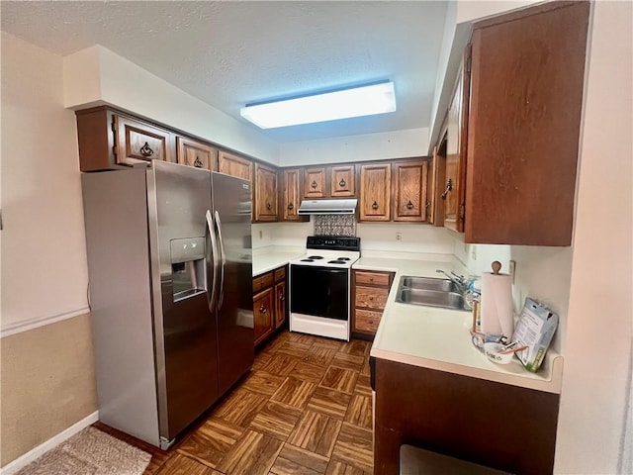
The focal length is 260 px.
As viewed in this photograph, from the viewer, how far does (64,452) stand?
156cm

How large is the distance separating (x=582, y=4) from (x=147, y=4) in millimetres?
1695

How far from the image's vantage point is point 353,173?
126 inches

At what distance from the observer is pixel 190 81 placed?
1889mm

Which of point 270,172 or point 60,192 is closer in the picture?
point 60,192

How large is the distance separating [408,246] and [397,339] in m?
2.29

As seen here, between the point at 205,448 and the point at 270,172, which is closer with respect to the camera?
the point at 205,448

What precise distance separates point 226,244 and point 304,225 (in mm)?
1935

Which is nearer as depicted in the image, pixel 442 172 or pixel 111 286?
pixel 111 286

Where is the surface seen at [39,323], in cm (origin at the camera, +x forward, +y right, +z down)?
(154, -167, 51)

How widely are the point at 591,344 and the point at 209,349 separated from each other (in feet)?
6.45

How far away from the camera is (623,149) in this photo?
2.53 ft

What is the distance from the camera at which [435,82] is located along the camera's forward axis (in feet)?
6.19

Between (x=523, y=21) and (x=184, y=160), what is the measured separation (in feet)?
7.01

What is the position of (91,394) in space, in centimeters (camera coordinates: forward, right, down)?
(178, -156, 109)

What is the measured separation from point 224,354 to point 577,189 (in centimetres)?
218

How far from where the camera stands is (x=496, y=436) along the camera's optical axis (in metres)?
1.00

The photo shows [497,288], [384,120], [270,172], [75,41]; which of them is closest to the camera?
[497,288]

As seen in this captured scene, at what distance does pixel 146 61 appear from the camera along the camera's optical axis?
1652mm

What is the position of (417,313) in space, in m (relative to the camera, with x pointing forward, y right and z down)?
(1.55, 0.61, 0.46)

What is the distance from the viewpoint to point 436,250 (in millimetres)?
3197

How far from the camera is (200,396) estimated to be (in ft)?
5.74

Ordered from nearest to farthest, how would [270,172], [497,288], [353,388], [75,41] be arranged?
[497,288]
[75,41]
[353,388]
[270,172]
